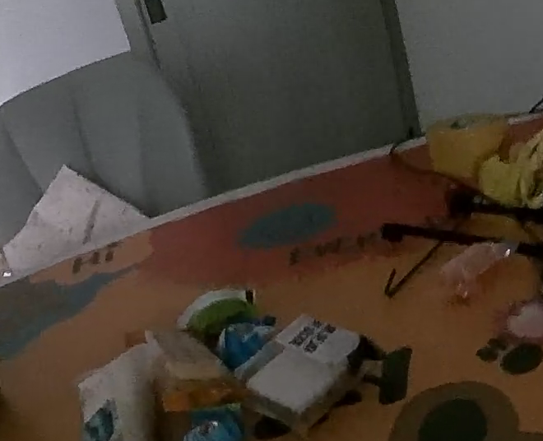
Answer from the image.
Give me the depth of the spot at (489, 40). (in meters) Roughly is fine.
1.35 m
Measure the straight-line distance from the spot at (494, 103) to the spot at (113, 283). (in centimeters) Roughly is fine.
117 cm
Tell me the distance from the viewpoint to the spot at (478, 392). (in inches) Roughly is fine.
12 in
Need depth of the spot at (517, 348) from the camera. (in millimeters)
333 mm
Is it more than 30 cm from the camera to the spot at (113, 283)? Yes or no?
yes
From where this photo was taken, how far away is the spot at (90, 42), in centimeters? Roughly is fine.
194 cm
